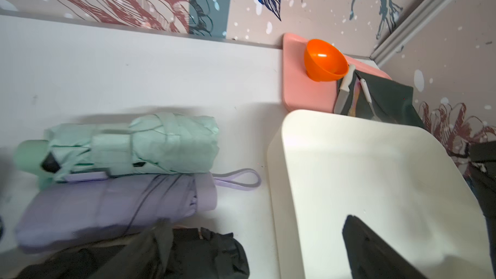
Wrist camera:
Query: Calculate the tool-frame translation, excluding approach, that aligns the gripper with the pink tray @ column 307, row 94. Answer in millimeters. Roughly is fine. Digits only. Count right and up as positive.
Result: 115, -52
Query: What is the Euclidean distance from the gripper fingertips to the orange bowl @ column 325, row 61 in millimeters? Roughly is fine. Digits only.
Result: 443
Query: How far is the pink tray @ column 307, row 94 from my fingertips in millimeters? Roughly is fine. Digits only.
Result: 363
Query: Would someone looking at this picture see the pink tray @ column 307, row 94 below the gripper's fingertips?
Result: no
